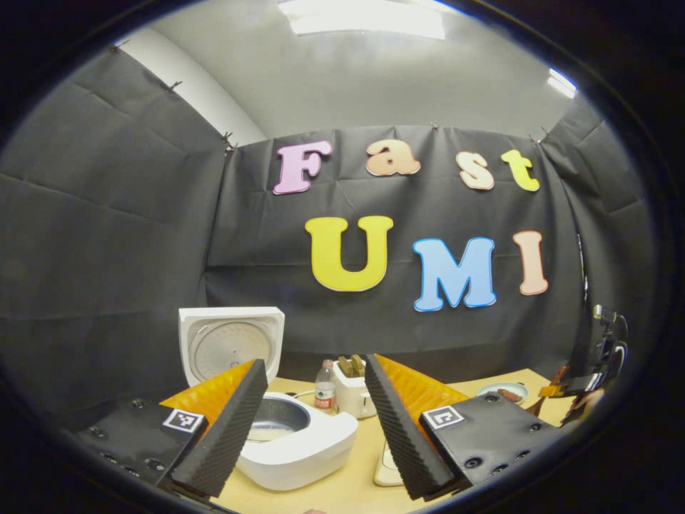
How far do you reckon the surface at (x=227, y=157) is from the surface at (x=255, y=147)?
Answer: My estimate is 201 millimeters.
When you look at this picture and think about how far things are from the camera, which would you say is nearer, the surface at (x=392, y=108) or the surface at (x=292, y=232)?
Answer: The surface at (x=292, y=232) is closest.
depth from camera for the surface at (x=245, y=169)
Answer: Looks like 1148 millimeters.
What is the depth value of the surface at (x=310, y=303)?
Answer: It's roughly 908 millimeters from the lens.
